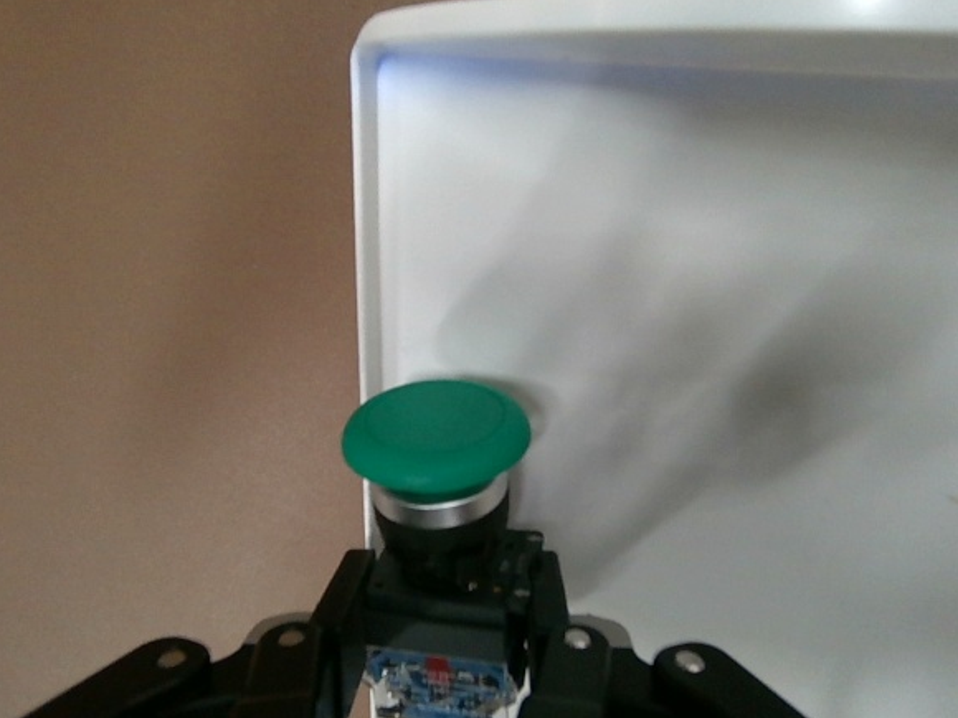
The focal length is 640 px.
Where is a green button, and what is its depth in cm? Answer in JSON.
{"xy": [431, 441], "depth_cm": 12.4}
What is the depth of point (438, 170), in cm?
14.8
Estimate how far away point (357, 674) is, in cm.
13.8
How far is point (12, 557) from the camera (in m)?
0.319
